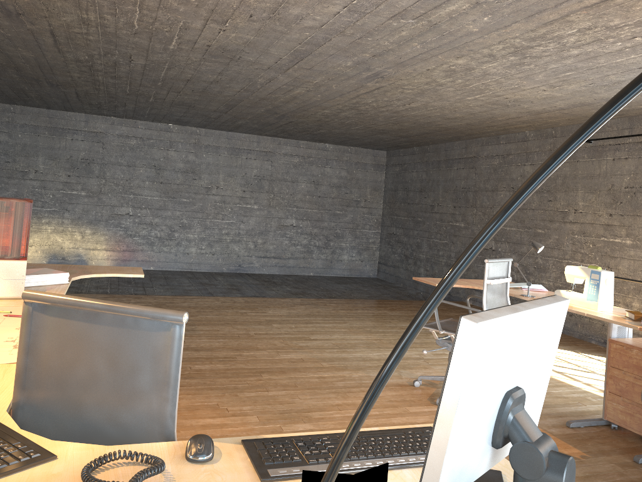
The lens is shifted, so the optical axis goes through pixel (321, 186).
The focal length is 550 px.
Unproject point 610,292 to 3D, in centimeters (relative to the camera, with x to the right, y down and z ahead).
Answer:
(193, 70, 369)

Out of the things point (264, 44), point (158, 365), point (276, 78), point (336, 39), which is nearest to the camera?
point (158, 365)

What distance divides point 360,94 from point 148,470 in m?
5.25

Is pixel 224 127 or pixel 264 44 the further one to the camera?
pixel 224 127

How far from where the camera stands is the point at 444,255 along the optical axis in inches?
358

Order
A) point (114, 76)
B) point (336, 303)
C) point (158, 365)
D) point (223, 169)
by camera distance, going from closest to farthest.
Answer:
1. point (158, 365)
2. point (114, 76)
3. point (336, 303)
4. point (223, 169)

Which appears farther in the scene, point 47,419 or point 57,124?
point 57,124

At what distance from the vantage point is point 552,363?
3.91 feet

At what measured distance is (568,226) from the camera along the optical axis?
21.9 feet

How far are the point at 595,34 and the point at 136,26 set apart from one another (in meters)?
3.23

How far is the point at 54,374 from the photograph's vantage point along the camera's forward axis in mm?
1324

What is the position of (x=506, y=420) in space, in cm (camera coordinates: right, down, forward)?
(33, 41, 99)

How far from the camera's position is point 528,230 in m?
7.30

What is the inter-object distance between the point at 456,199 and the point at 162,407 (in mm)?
8067

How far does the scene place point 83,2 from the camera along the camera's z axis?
3727 millimetres

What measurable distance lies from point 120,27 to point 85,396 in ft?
11.7

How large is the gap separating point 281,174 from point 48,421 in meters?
9.31

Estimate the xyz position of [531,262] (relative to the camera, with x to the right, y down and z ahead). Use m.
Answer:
(2.74, 0.97, 7.20)

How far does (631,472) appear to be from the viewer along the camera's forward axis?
2.94 meters

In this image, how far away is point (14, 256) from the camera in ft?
11.2

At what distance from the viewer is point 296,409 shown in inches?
136

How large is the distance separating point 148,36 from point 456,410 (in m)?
4.20

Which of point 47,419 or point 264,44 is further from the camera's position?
point 264,44
